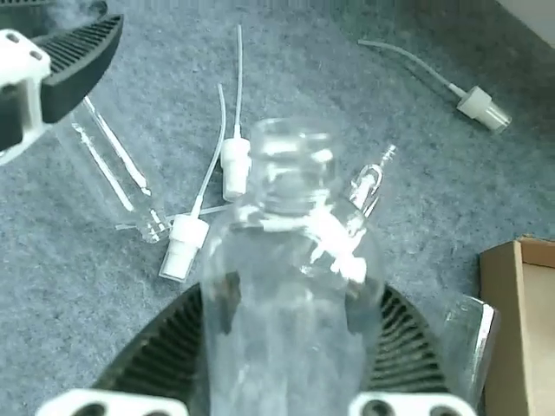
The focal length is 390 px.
The point at 177,268 — depth? In cm, please. Just the number. 24.5
The point at 408,14 — depth? In cm, please. Just the number. 37.1
The point at 541,47 — depth? In cm, please. Just the number. 38.7
